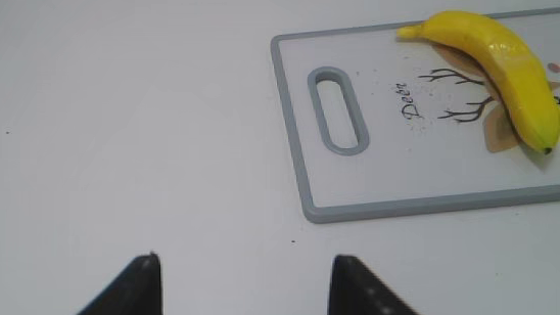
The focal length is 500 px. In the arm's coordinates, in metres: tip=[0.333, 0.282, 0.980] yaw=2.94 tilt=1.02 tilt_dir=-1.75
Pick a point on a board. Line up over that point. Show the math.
Board: pixel (397, 207)
Spot straight below the gripper: below the image
Gap right in the image ~ 0.113 m
Gap up in the image ~ 0.162 m
Image right, in the arm's axes = (cos(yaw), sin(yaw)) = (cos(2.94), sin(2.94)) = (-0.980, 0.200)
Image up, in the arm's axes = (-sin(yaw), cos(yaw)) = (-0.200, -0.980)
Move = gap right * image right + gap up * image up = 0.113 * (-0.980, 0.200) + 0.162 * (-0.200, -0.980) = (-0.143, -0.136) m
Goal = tip + move = (0.333, 0.282) + (-0.143, -0.136) = (0.190, 0.146) m
Length of the move = sqrt((-0.143)**2 + (-0.136)**2) = 0.197 m
Lined up to begin with (within 0.02 m)? 0.197 >= 0.02, so no
